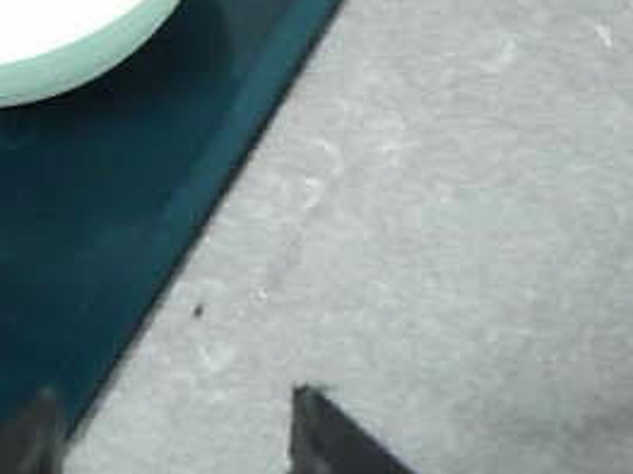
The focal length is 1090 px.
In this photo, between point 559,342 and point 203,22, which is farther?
point 203,22

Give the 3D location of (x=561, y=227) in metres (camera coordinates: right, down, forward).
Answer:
(0.065, -0.003, 0.304)

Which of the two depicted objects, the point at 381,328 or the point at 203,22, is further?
the point at 203,22

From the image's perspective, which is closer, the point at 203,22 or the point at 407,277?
the point at 407,277

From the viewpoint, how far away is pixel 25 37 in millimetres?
314

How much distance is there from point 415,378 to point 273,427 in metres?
0.04

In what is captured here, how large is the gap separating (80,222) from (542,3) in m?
0.15

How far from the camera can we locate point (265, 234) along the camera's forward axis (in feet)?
0.98

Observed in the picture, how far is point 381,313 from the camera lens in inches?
11.48

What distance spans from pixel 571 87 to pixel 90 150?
13.9cm

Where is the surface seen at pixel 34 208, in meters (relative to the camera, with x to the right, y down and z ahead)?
(-0.078, -0.008, 0.295)

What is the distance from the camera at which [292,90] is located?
12.53 inches

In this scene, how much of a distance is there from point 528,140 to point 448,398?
3.10 inches

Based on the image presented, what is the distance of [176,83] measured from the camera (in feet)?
1.03

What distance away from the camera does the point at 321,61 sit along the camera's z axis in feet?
1.06

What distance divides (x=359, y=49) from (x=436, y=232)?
62 millimetres

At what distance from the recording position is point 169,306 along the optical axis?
289mm

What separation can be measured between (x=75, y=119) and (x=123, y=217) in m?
0.04

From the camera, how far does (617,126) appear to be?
31.8cm

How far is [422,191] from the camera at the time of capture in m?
0.31

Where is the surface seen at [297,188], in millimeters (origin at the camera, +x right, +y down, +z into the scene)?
(-5, -13, 305)
